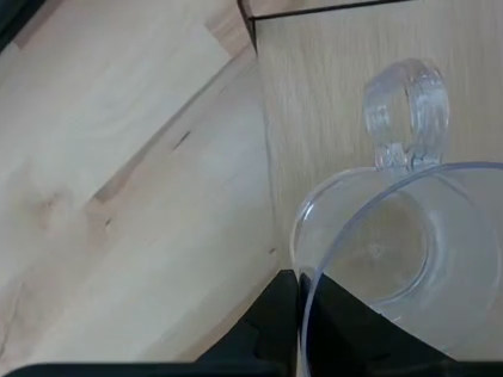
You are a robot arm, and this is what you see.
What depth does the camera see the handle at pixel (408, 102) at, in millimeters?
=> about 158 mm
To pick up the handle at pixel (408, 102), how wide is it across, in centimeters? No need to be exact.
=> about 3 cm
